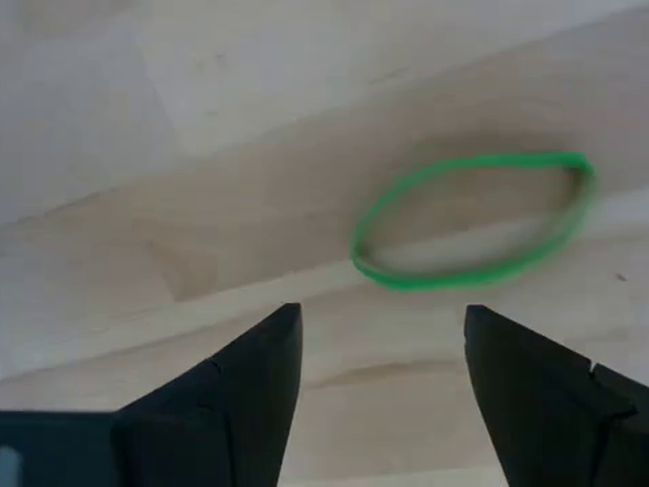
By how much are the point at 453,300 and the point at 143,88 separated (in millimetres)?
119

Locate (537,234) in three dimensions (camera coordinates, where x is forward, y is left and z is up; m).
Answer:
(0.130, -0.064, 0.003)

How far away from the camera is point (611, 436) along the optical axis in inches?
2.16

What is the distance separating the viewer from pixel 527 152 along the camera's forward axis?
0.123 m

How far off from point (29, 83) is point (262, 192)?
8.5 centimetres

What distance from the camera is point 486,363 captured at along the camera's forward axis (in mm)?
91

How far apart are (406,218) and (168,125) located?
81mm

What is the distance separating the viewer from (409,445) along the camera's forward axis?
0.541 feet

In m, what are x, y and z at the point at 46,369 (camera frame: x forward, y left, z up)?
(0.186, 0.119, -0.054)

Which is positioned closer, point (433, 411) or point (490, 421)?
point (490, 421)

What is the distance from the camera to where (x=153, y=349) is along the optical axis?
17.2 cm

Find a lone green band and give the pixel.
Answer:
[475,222]

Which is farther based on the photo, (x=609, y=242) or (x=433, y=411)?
(x=433, y=411)

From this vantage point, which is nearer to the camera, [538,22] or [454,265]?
[538,22]

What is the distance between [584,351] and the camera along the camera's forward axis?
14.0 cm

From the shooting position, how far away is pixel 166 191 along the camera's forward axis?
5.80 inches

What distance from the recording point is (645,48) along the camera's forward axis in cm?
10.9
